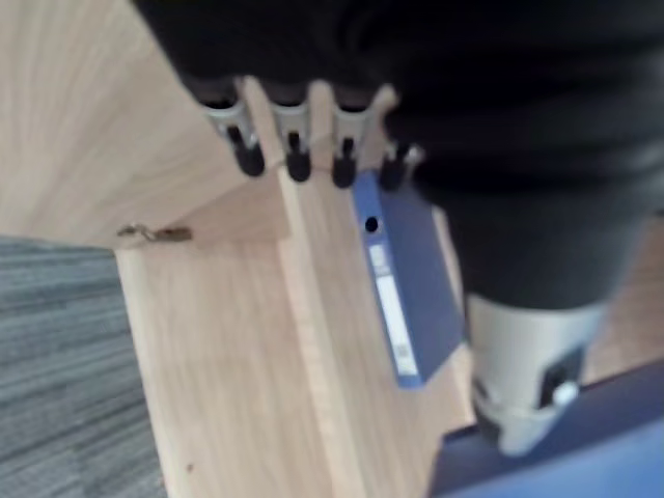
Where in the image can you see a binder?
[415, 275]

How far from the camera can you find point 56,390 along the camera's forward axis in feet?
1.647

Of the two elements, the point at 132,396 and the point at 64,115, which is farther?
the point at 132,396

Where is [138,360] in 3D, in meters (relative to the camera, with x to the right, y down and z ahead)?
(-0.389, 0.199, 0.605)

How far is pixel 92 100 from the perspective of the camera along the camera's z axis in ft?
0.681

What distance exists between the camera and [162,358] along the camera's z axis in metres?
0.576

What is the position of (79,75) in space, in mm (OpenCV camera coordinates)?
(-156, -108, 186)

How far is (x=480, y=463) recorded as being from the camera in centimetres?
11.1

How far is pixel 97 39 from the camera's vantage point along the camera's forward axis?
6.50 inches

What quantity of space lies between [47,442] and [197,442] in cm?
22.7

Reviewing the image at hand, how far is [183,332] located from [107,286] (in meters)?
0.161

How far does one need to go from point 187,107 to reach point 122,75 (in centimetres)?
4.0

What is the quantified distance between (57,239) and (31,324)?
0.478 feet

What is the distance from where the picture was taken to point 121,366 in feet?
1.911

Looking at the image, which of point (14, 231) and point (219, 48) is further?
point (14, 231)

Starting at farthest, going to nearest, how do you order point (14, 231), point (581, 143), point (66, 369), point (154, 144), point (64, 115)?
point (66, 369) > point (14, 231) > point (154, 144) > point (64, 115) > point (581, 143)

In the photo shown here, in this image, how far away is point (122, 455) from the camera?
0.554 m

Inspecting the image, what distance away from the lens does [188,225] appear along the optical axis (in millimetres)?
510
